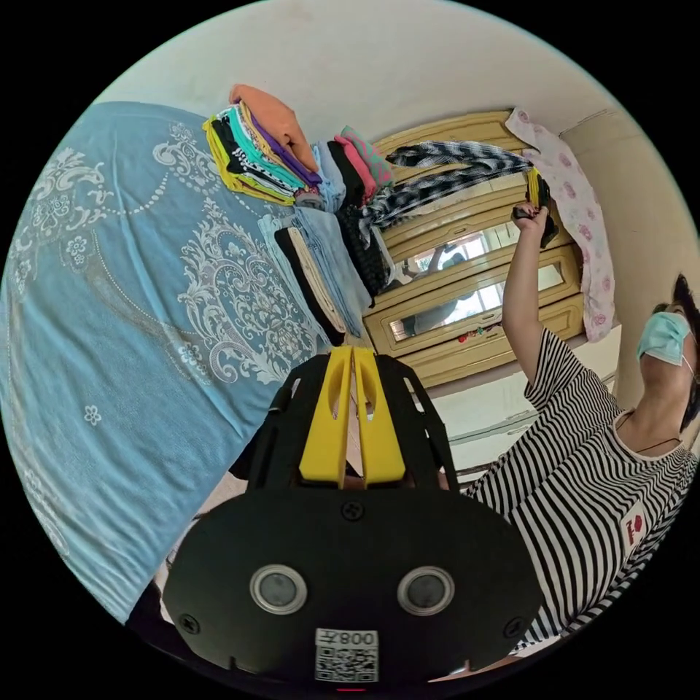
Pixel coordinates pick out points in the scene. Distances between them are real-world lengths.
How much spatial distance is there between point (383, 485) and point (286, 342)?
475 millimetres

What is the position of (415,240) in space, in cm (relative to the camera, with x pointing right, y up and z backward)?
(41.5, 76.6, -120.3)

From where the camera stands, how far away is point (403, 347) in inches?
65.44

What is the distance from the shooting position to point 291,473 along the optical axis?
2.38 inches

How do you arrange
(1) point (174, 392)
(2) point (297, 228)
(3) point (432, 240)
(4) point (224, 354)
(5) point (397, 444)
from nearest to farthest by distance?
(5) point (397, 444)
(1) point (174, 392)
(4) point (224, 354)
(2) point (297, 228)
(3) point (432, 240)

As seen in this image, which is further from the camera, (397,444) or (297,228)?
(297,228)

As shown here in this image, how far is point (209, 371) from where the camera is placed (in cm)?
29.3

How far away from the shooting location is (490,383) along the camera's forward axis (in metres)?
1.534

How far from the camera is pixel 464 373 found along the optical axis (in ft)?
5.316

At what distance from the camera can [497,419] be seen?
1655mm

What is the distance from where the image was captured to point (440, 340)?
1.572m

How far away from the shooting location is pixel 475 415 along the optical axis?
1706 millimetres

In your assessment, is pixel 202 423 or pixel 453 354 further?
pixel 453 354

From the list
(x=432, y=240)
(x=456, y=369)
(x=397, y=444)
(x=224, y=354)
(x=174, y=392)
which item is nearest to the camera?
(x=397, y=444)

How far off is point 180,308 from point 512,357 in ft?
6.677

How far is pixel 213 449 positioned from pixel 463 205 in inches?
66.04

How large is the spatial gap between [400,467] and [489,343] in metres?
1.783

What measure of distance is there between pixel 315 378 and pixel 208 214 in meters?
0.542

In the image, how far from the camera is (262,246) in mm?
508

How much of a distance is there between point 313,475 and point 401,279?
152.7 cm

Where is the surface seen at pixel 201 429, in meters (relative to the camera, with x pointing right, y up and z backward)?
(-0.228, -0.110, -0.246)

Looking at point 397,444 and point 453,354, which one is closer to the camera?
point 397,444

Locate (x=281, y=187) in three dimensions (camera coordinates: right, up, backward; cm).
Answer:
(-26.9, 62.6, -57.5)
